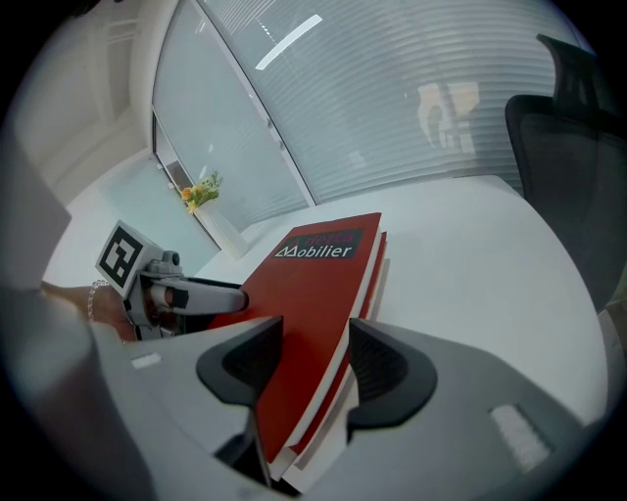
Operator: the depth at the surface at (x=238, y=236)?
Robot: Its depth is about 53.2 cm.
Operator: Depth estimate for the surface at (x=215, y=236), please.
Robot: 48.0 cm or so.
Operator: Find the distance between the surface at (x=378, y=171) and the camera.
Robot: Estimated at 41.5 cm.
